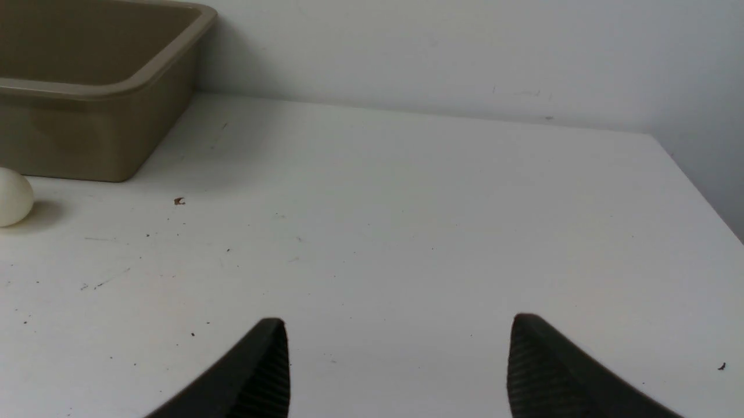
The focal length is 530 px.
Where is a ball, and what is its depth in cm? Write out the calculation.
Location: (16, 192)
Edges: (16, 172), (16, 222)
Size in pixels = 222 - 172 = 50 px
True size ≈ 3.5 cm
Distance from the camera = focal length * true size / size in pixels = 530 * 3.5 / 50 = 37.1 cm
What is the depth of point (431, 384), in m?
0.298
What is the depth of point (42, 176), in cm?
42.4
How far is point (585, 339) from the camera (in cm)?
33.6
